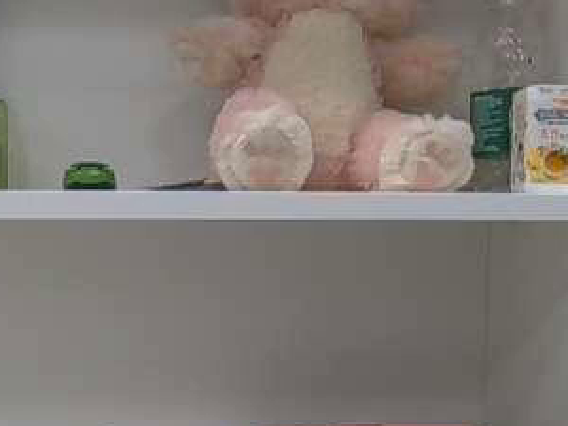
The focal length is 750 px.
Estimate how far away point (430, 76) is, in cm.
62.6
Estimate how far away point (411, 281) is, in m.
0.747
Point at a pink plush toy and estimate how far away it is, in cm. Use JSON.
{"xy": [319, 59], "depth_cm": 60.0}
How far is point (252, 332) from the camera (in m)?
0.737
